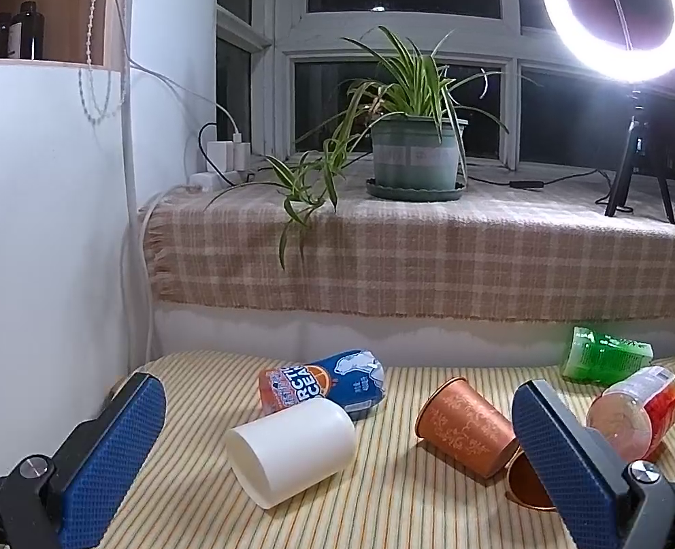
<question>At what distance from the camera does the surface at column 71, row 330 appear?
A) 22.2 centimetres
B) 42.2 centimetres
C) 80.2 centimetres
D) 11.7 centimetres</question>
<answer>B)</answer>
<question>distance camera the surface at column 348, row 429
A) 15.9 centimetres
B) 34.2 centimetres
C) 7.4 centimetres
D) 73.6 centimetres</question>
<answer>B)</answer>
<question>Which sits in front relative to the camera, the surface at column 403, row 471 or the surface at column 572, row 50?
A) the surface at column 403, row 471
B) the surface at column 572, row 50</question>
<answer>A)</answer>
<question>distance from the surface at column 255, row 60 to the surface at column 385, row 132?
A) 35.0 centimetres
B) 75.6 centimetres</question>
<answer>B)</answer>
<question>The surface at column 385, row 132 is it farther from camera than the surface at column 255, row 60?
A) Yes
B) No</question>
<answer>B)</answer>
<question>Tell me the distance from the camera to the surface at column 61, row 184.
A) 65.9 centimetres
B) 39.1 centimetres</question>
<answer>B)</answer>
